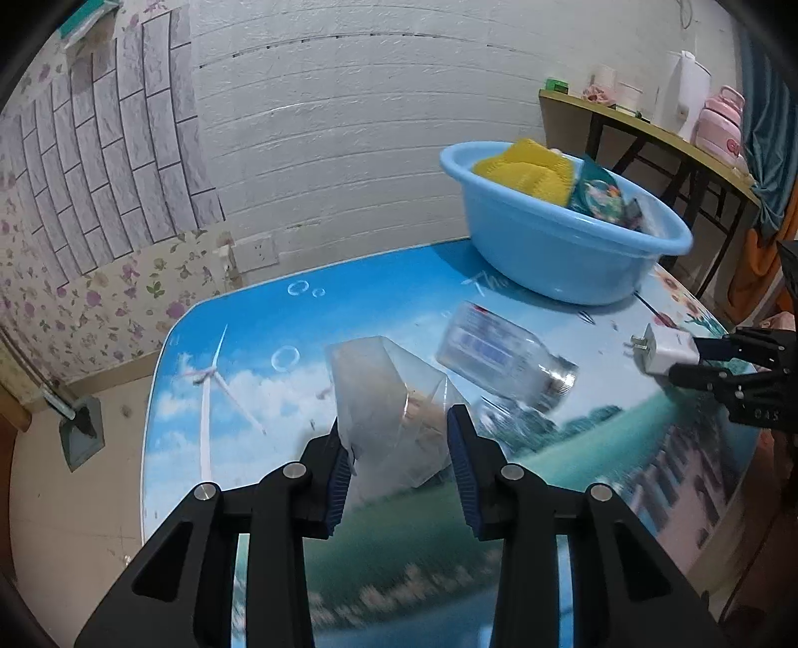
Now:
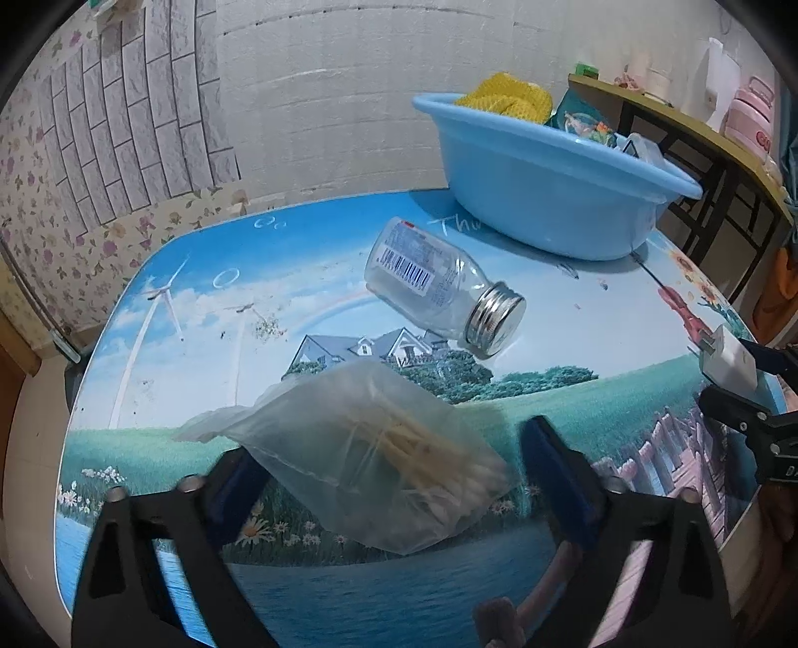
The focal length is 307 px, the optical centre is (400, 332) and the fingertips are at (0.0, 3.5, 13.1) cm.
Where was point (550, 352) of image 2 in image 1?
[589, 397]
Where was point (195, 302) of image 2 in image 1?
[261, 389]
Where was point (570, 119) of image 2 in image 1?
[590, 188]
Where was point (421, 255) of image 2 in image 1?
[498, 339]
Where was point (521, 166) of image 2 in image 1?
[556, 242]
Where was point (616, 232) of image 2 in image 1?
[624, 282]
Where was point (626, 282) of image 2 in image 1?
[629, 318]
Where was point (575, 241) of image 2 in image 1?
[592, 293]
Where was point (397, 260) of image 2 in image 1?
[477, 344]
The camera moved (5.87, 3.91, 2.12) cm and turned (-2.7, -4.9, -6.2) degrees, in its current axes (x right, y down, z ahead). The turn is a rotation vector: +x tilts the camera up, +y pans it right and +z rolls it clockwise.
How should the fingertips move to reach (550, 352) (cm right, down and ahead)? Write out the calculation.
Same point in image 1: (589, 397)
Lens distortion: too large to triangulate
Estimated depth ≈ 14.4 cm
Right of the camera ≈ 7.7 cm
Down from the camera ≈ 1.0 cm
From the fingertips = (right, down, depth) - fingertips = (7.7, 1.0, 14.4) - (0.0, 3.5, 13.1) = (7.7, -2.5, 1.3) cm
Between the fingers? no
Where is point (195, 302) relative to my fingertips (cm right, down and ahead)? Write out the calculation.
Same point in image 1: (261, 389)
Lens distortion: too large to triangulate
Estimated depth ≈ 17.3 cm
Right of the camera ≈ -13.8 cm
Down from the camera ≈ -2.0 cm
From the fingertips = (right, down, depth) - fingertips = (-13.8, -2.0, 17.3) - (0.0, 3.5, 13.1) = (-13.8, -5.5, 4.2) cm
Between the fingers? no
